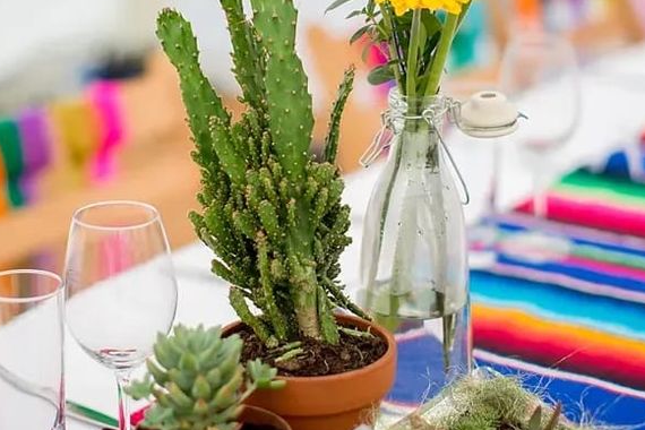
Q1. Could you tell me how far apart the glass bottle vase seen at column 418, row 235 and the terracotta pot seen at column 327, row 407 really are? (in meters)
A1. 0.16 m

Q2. Could you tell me how far apart the clear drinking tumbler seen at column 25, row 385 and the wine glass seen at column 118, row 318 really are? (in meters)
A2. 0.07 m

Q3. Let me know the depth of the clear drinking tumbler. (in meters)
A3. 1.31 m

Q4. For my depth test, please say which of the glass bottle vase and point column 605, row 269 is the farther object.
A4. point column 605, row 269

